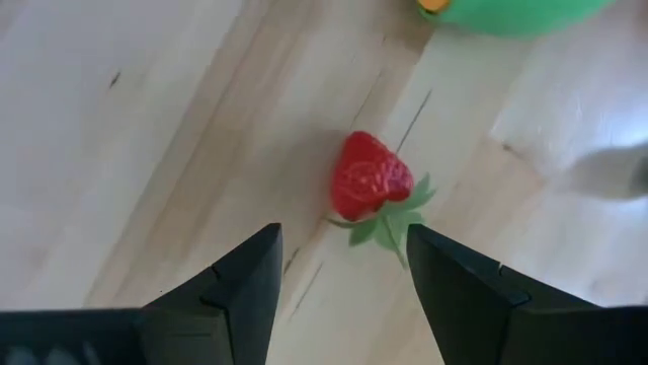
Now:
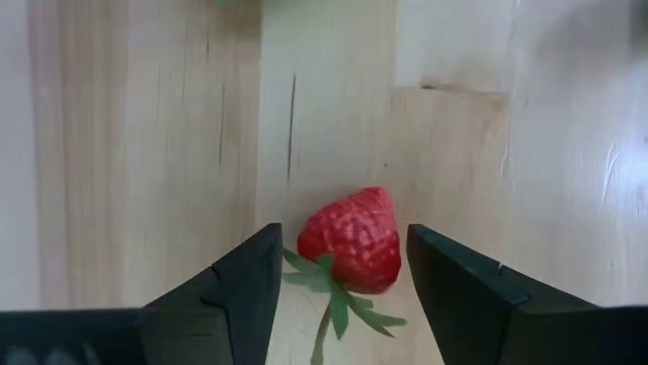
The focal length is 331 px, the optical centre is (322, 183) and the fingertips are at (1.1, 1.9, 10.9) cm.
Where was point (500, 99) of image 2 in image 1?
[544, 180]
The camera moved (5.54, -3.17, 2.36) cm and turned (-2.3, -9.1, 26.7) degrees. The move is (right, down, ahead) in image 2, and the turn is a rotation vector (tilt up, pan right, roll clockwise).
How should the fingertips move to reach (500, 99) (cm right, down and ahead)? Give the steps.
Same point in image 1: (544, 180)
Lens distortion: small
Corrected for the turn = (544, 180) rotated by (2.3, 9.1, -26.7) degrees = (597, 40)
Disparity in x = 597 - 500 = 97 px
Pixels from centre = 597 - 322 = 275 px
Depth = (focal length × move right - pixels from centre × move ahead) / disparity = (331 × 5.54 - 275 × 2.36) / 97 = (1833.74 - 649) / 97 = 1184.74 / 97 = 12.2 cm
Right of the camera = (x - centre x) × depth / focal length = (500 - 322) × 12.2 / 331 = 6.6 cm
Down from the camera = (y - centre y) × depth / focal length = (99 - 183) × 12.2 / 331 = -3.1 cm
Offset = (right, down, depth) - fingertips = (6.6, -3.1, 12.2) - (1.1, 1.9, 10.9) = (5.5, -5.0, 1.3) cm
Between the fingers? no
